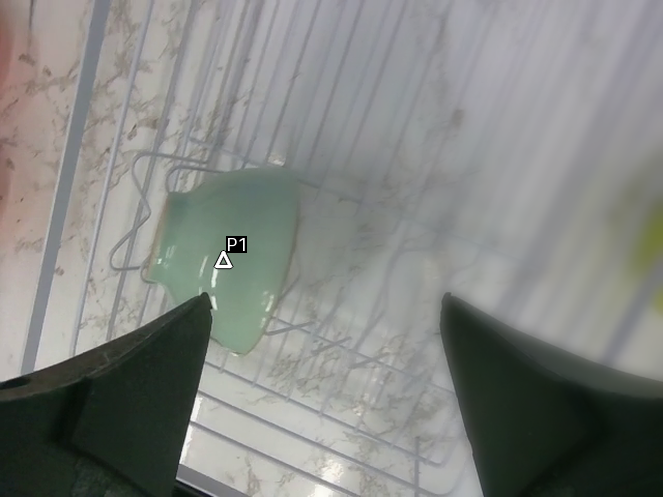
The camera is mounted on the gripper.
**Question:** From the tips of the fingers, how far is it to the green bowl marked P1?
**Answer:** Something like 3.2 inches.

